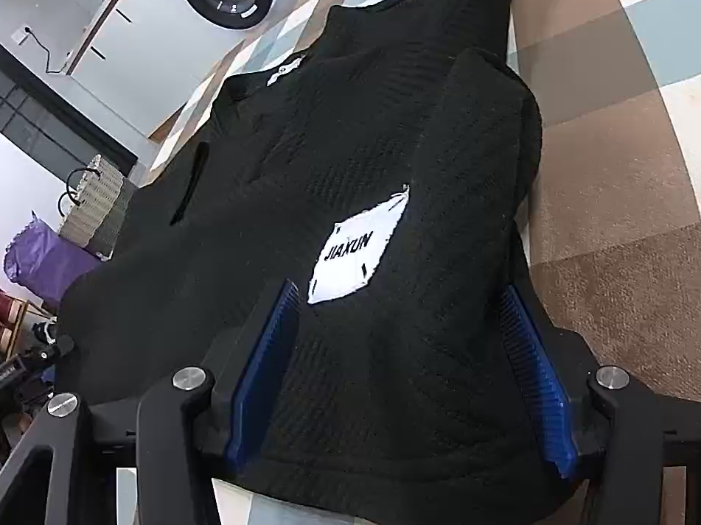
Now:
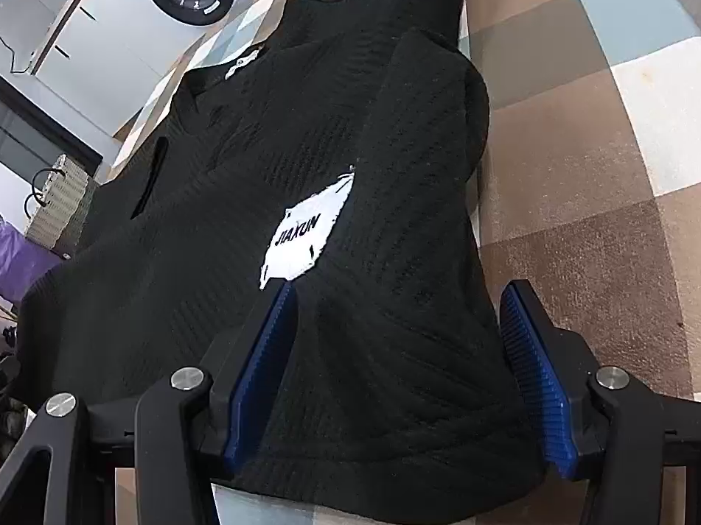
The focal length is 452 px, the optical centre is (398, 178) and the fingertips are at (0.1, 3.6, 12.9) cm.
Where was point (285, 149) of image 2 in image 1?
[333, 163]
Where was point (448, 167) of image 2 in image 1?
[502, 188]
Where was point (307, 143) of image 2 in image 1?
[356, 157]
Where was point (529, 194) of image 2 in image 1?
[580, 214]
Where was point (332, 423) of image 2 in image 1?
[376, 441]
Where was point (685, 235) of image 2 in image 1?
out of view
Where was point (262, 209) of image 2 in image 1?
[310, 222]
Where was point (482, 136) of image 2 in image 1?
[535, 158]
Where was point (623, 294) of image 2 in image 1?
[670, 317]
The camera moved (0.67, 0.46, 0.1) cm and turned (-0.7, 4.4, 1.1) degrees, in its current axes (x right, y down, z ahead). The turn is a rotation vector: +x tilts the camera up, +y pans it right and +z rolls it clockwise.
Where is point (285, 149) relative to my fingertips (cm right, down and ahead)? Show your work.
In image 1: (333, 163)
Lens distortion: too large to triangulate
Estimated depth ≈ 24.0 cm
Right of the camera = (x − centre x) × depth / focal length = (285 − 398) × 24.0 / 452 = -6.0 cm
Down from the camera = (y − centre y) × depth / focal length = (149 − 178) × 24.0 / 452 = -1.5 cm
Offset = (right, down, depth) − fingertips = (-6.0, -1.5, 24.0) − (0.1, 3.6, 12.9) = (-6.1, -5.1, 11.1) cm
Between the fingers? no
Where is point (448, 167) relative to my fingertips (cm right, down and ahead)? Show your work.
In image 1: (502, 188)
Lens distortion: too large to triangulate
Estimated depth ≈ 14.4 cm
Right of the camera = (x − centre x) × depth / focal length = (448 − 398) × 14.4 / 452 = 1.6 cm
Down from the camera = (y − centre y) × depth / focal length = (167 − 178) × 14.4 / 452 = -0.4 cm
Offset = (right, down, depth) − fingertips = (1.6, -0.4, 14.4) − (0.1, 3.6, 12.9) = (1.5, -4.0, 1.5) cm
Between the fingers? no
